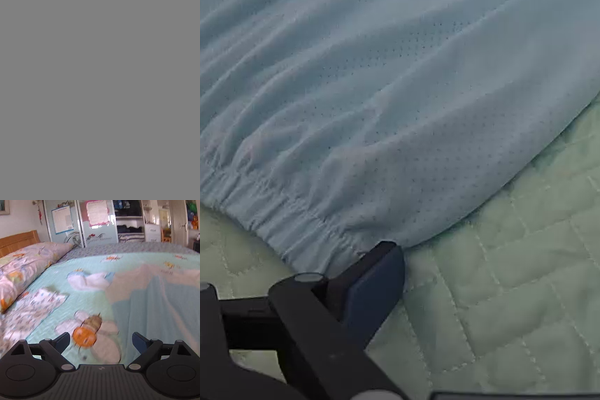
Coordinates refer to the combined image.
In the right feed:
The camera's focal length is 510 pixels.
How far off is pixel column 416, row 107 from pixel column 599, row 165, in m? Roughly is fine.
about 0.07 m

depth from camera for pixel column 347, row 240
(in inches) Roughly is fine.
about 7 in

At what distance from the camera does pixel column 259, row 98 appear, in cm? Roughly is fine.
about 22 cm

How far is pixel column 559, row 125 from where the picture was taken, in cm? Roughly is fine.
about 19 cm

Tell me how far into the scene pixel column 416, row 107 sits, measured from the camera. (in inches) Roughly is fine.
about 8 in

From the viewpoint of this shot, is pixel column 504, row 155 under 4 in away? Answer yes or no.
no

